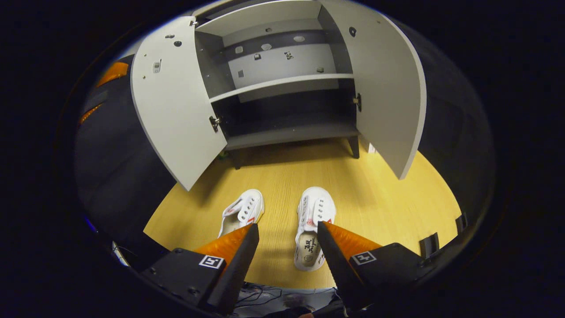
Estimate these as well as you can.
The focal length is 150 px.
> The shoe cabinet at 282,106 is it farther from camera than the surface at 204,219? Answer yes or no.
Yes
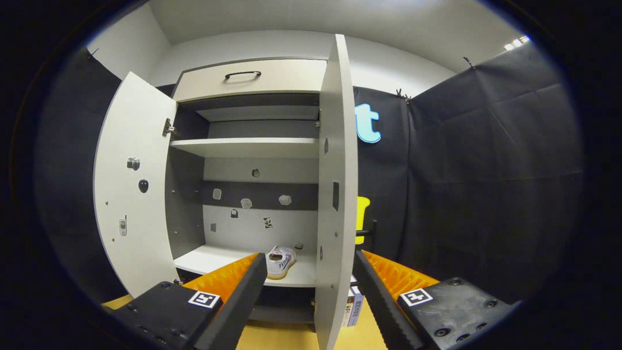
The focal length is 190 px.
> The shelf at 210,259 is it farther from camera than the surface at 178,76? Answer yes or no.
No
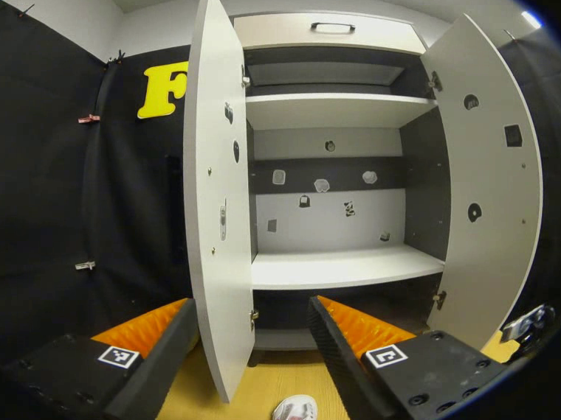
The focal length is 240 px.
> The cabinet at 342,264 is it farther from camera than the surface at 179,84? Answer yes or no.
No
